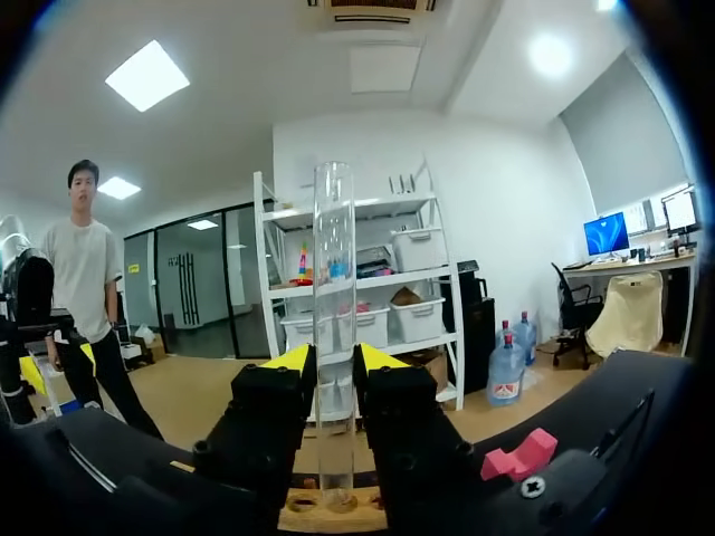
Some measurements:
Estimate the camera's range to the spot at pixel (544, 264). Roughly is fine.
1.72 m
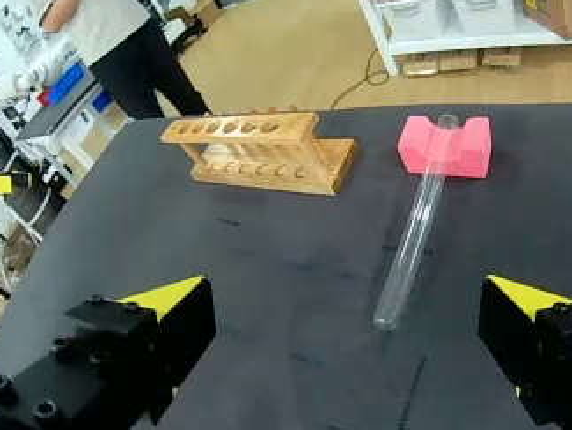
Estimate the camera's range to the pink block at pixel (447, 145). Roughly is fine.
0.31 m
